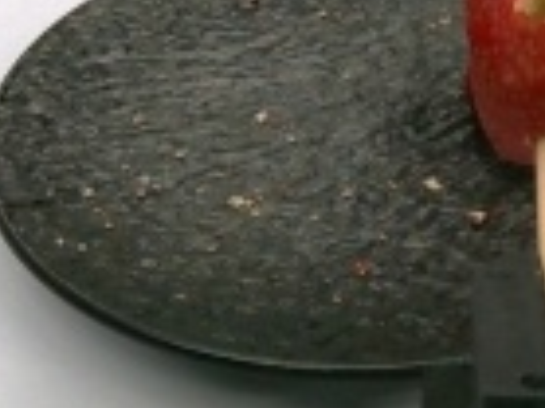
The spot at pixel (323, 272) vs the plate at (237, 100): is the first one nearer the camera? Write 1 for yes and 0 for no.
1
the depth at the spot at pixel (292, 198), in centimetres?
About 23.3 centimetres
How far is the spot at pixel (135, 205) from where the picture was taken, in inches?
About 9.1 inches
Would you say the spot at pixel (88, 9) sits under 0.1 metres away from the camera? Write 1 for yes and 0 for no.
0
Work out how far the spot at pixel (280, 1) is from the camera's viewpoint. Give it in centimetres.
About 30.5 centimetres
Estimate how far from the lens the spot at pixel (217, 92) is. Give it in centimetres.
About 27.2 centimetres
